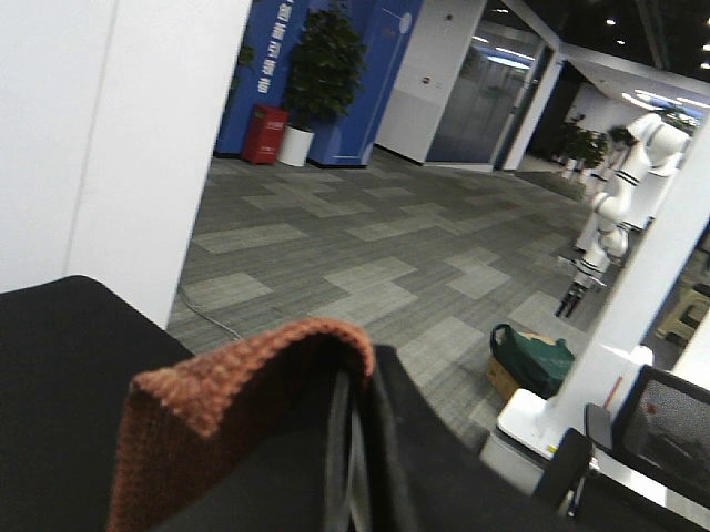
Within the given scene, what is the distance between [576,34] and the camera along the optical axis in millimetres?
6715

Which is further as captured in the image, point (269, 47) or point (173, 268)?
point (269, 47)

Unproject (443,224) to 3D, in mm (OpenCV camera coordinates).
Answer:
(911, -175, 5531)

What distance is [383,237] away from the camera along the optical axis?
4612 mm

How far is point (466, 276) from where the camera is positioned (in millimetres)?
4345

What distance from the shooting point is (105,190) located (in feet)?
4.094

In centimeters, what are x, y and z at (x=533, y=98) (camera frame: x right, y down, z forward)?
(232.3, -185.6, 711.1)

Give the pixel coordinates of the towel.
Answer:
(223, 411)

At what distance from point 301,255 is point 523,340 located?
62.33 inches

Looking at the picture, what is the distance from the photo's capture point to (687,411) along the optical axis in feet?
5.021

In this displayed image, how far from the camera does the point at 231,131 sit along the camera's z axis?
206.43 inches

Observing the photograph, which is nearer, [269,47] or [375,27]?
[269,47]

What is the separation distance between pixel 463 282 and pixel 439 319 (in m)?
0.836

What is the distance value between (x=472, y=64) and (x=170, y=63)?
6488 mm

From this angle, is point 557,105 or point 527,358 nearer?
point 527,358

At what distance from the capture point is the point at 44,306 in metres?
1.113

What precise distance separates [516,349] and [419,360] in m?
0.496

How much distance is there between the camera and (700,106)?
6.429 meters
